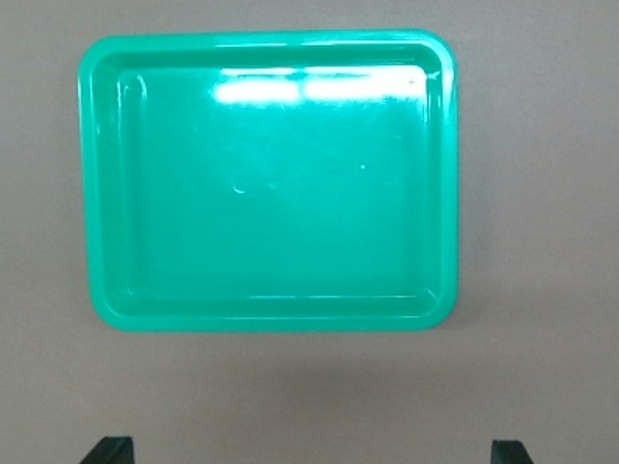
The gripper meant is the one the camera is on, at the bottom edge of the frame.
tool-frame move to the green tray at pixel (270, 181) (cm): 7 to the left, then 7 up, then 41 forward
